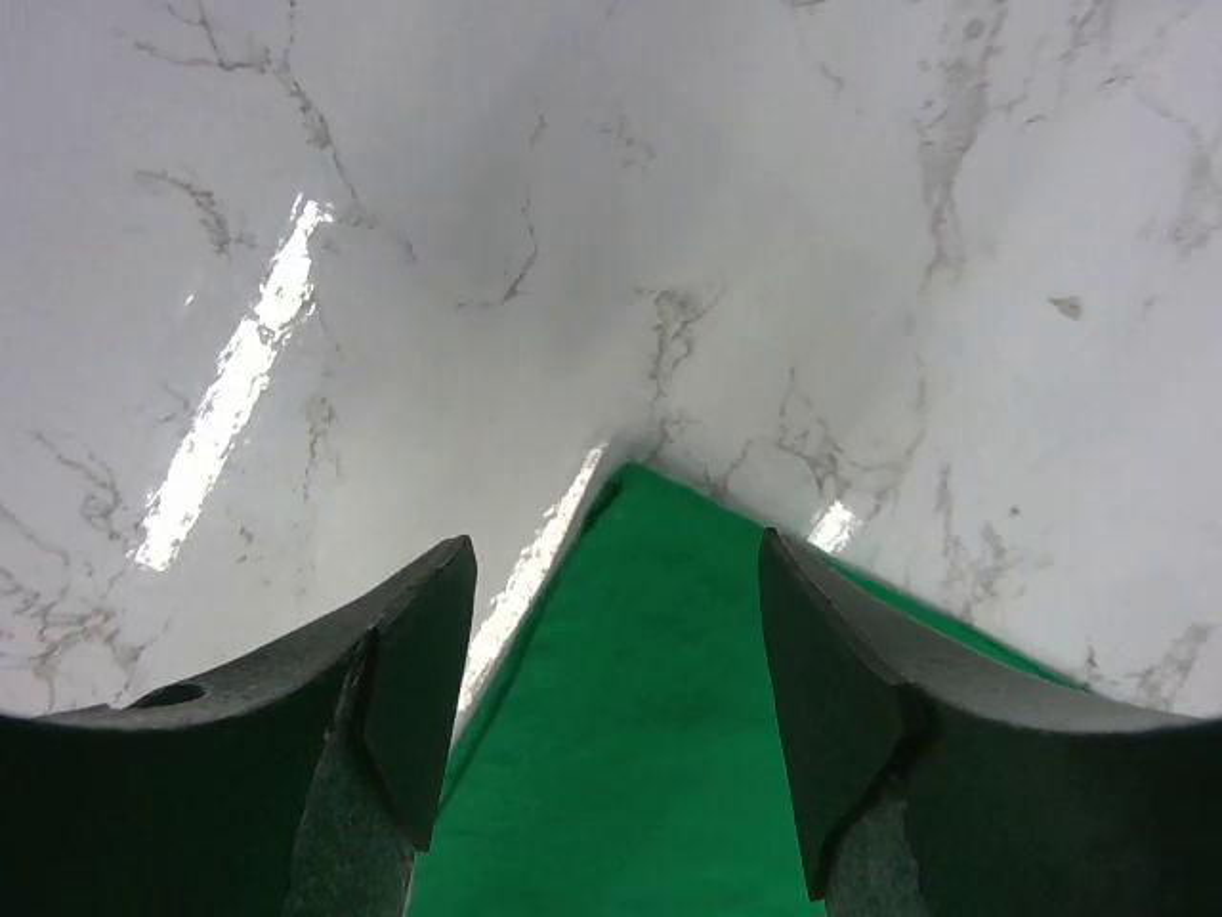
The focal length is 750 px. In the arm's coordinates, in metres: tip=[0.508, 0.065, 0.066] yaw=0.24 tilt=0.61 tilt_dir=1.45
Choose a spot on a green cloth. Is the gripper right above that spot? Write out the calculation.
Green cloth: pixel (617, 788)
Spot straight below the gripper: (574, 484)
Gap right in the picture ≈ 0.012 m
Gap up in the picture ≈ -0.103 m
Picture right, in the arm's axes = (cos(yaw), sin(yaw)) = (cos(0.24), sin(0.24)) = (0.971, 0.238)
Picture up, in the arm's axes = (-sin(yaw), cos(yaw)) = (-0.238, 0.971)
Move = gap right × picture right + gap up × picture up = 0.012 × (0.971, 0.238) + (-0.103) × (-0.238, 0.971) = (0.036, -0.097) m
Target = tip + move = (0.508, 0.065) + (0.036, -0.097) = (0.544, -0.032) m
Length of the move = √(0.036² + (-0.097)²) = 0.103 m
Lined up (within 0.02 m)? 0.103 ≥ 0.02, so no
